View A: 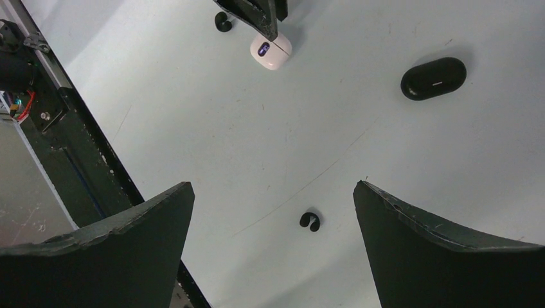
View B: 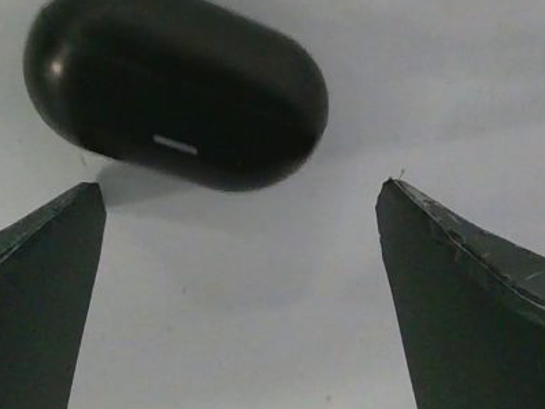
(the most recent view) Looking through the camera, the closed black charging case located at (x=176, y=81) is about 11.9 centimetres away.
